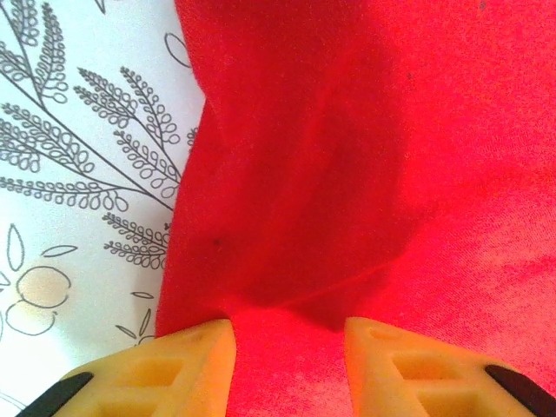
Input: What is the depth value of the surface at 185,194? Roughly is fine.
Output: Its depth is about 0.08 m.
Input: Estimate the camera's range to the surface at 521,208. Roughly is fine.
Output: Close to 0.10 m.
Input: How long would a straight line from the surface at 197,337 to the surface at 112,169 be? Roughly is fine.
Output: Roughly 0.04 m.
